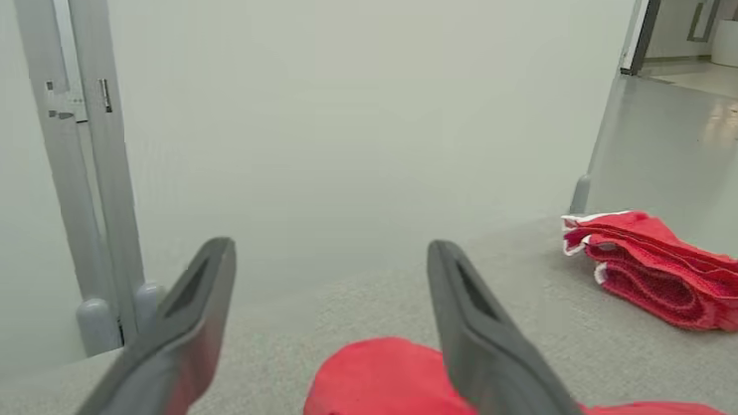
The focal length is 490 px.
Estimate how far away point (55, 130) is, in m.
0.51
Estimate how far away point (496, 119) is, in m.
0.85
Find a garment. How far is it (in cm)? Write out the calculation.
Pixel: (693, 287)
Endpoints: (665, 319), (695, 248)
Span in the image = sqrt((695 - 665)^2 + (319 - 248)^2) = 77 px
Real span ≈ 6.1 cm
Distance from the camera = focal length * real span / span in the image = 490 * 6.1 / 77 = 38.8 cm
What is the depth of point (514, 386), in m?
0.07
